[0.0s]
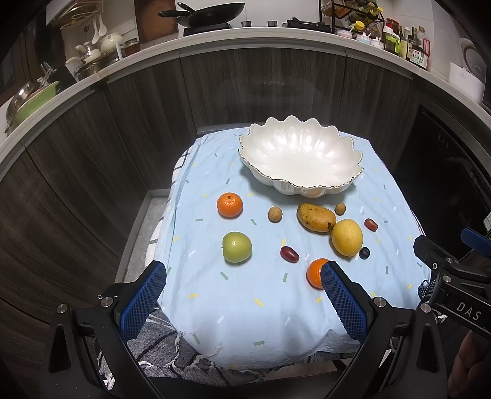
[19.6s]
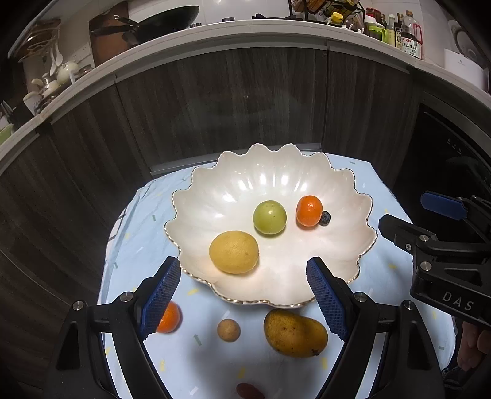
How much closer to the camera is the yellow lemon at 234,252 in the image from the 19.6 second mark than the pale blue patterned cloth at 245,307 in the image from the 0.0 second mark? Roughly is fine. 4cm
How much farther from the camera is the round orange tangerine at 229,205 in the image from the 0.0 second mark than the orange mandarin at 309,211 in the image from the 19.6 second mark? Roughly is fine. 8cm
